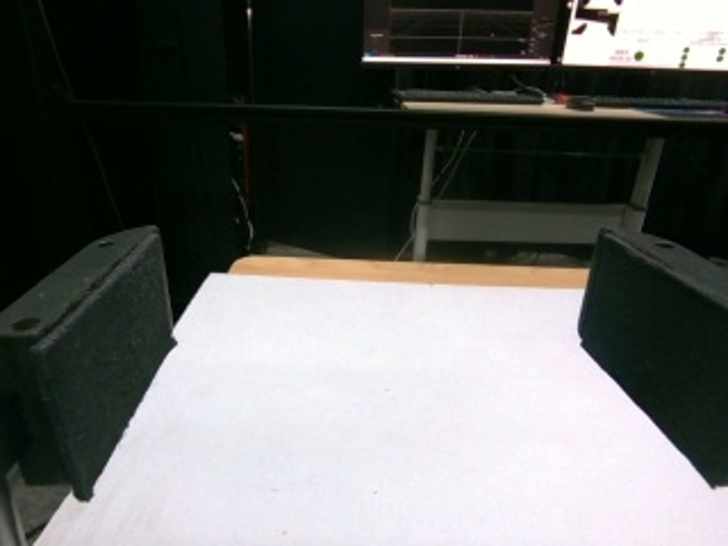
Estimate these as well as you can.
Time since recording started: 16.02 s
Query: Tell me whether the spot at (365, 144) is closer to the camera than the keyboard seen at (465, 96). Reply YES or NO.
Result: NO
Query: What is the true 3D distance from the spot at (492, 108) to the spot at (249, 228)?
Result: 1.07 m
Query: What's the distance from my viewpoint to the spot at (387, 224)?
Result: 2.23 m
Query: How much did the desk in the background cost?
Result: I can't tell that from the photo.
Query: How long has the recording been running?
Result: The recording has been running for 16.02 s.
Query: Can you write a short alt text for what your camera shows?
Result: Two dark gripper jaws sit on either side of a white-topped table, with a computer desk in the background.
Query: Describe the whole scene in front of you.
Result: Two dark, thick gripper fingers frame a bare white surface with a strip of light wood showing along its far edge. Behind it, a desk with pale legs holds computer equipment beneath lit screens. The rest of the background is mostly black.
